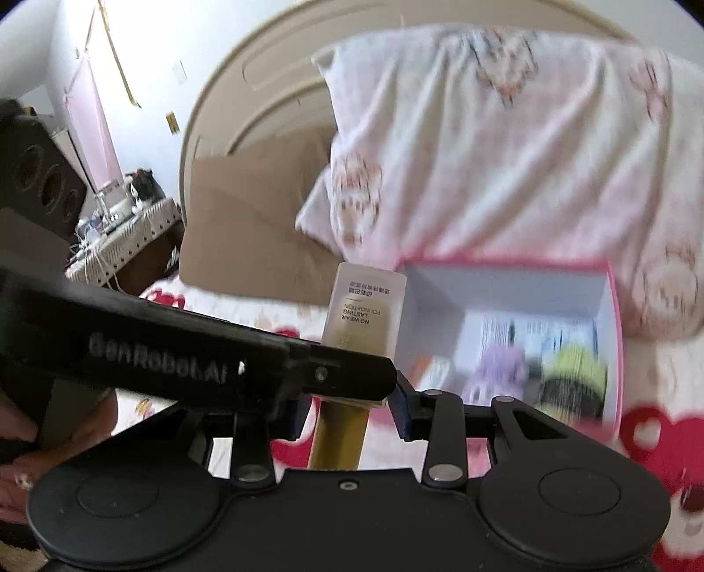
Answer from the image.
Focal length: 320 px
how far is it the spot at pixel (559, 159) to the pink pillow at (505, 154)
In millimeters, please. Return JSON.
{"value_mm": 69}
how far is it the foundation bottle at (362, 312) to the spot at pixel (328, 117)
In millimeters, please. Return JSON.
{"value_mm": 576}
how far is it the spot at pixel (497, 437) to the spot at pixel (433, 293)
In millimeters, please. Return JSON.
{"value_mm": 407}
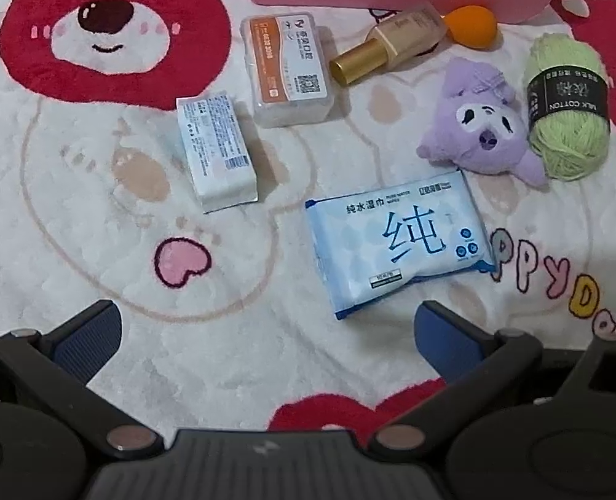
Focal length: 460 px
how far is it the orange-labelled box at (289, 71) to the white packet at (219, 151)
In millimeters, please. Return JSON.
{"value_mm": 65}
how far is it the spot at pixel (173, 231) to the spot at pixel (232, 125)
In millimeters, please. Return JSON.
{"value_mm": 76}
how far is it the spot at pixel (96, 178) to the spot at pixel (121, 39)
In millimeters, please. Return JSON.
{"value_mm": 107}
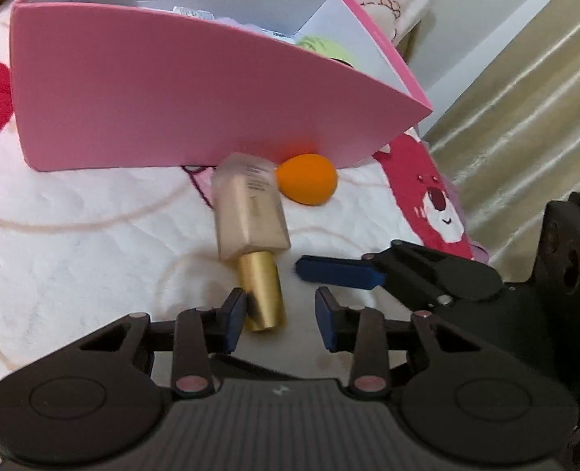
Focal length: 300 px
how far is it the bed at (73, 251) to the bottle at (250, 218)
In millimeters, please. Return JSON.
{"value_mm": 101}
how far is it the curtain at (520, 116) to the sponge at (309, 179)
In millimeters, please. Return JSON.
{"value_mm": 690}
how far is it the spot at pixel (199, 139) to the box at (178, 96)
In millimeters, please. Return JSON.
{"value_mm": 43}
